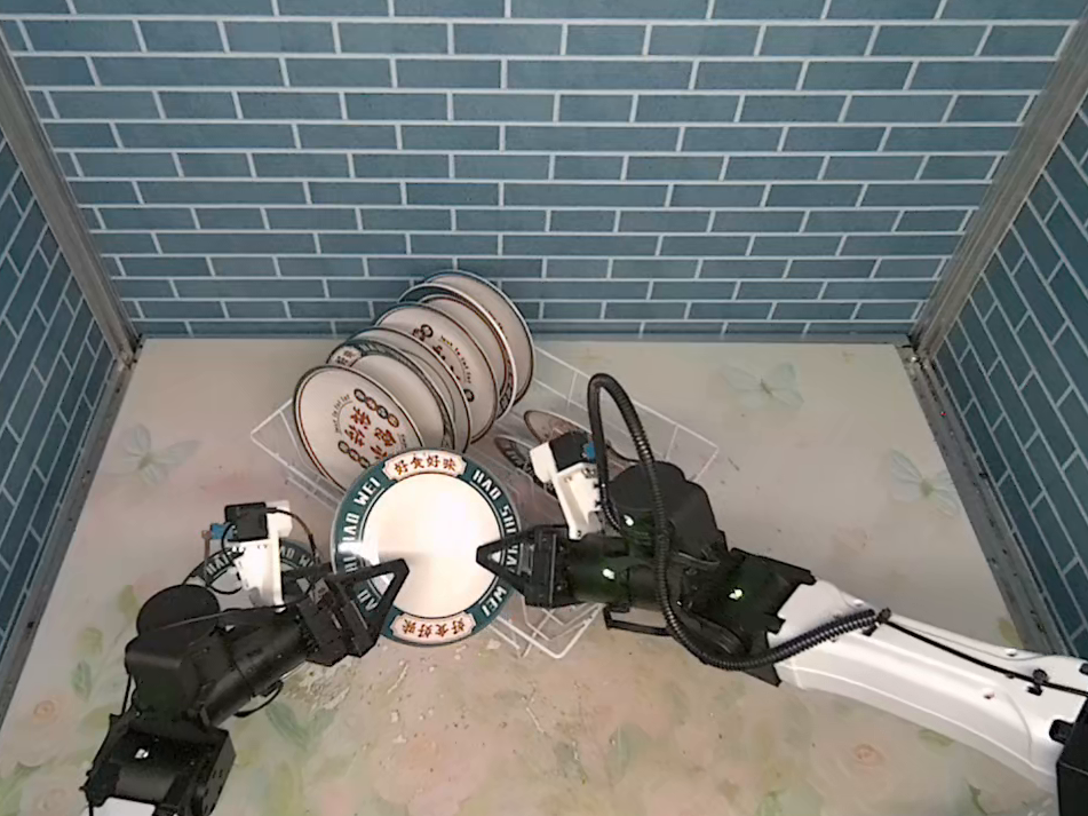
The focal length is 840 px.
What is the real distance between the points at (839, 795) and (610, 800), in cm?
23.1
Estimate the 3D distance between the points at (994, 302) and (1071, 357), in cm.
17.3
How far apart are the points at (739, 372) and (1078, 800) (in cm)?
82.2
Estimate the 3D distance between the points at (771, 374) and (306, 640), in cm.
79.9
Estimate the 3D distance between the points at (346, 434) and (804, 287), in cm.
68.0
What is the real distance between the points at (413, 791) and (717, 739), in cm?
31.6
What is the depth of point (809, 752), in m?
0.864
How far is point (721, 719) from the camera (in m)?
0.888
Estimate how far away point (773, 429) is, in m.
1.159
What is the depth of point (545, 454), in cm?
73.3
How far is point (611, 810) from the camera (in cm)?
82.9
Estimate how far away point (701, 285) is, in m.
1.198
